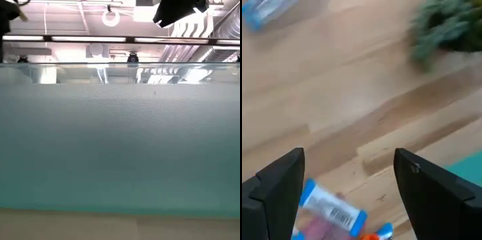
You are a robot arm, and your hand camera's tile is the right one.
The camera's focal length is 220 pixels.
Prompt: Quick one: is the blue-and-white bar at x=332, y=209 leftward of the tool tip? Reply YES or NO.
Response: YES

